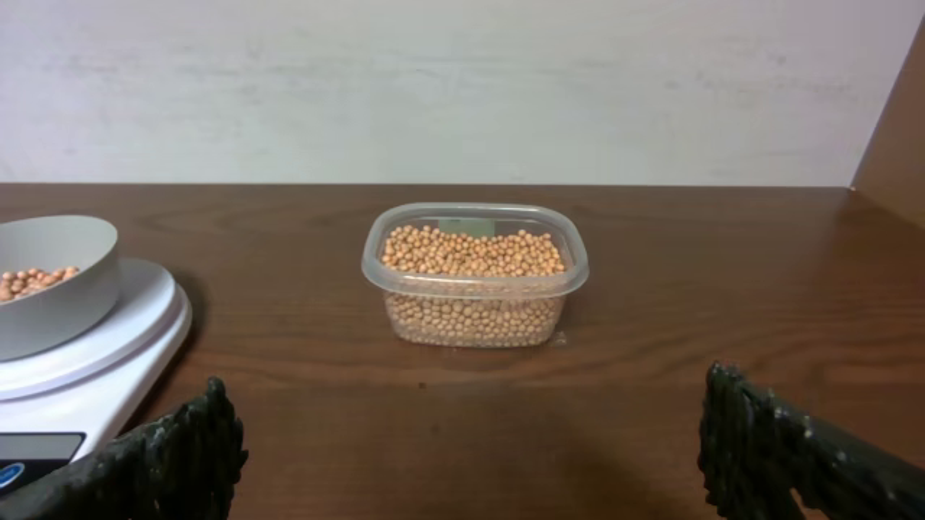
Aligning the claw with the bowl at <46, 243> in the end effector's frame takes 30.5cm to the left and 6.2cm down.
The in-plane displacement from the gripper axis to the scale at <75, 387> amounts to 23.6cm to the left and 12.0cm down.
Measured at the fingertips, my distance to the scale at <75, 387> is 30.6cm.
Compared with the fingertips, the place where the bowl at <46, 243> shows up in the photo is higher.
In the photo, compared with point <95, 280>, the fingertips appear lower.
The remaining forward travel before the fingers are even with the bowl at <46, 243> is 24.2cm.
